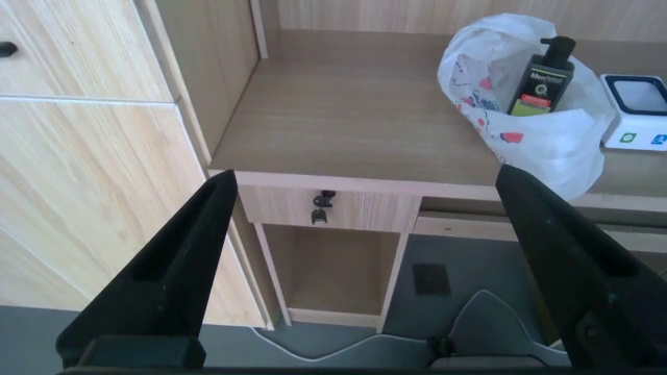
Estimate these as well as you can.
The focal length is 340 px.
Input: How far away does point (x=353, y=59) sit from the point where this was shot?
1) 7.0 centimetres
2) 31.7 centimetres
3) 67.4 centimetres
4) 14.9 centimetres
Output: 3
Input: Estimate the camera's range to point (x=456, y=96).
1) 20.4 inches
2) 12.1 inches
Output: 1
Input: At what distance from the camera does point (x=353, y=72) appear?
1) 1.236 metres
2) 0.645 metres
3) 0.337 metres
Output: 2
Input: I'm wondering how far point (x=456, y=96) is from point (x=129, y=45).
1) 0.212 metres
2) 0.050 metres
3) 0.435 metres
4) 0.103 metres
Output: 3
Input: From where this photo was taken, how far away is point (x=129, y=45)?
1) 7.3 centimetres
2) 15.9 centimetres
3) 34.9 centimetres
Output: 3
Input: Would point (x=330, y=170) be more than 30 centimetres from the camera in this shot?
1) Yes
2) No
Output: 1
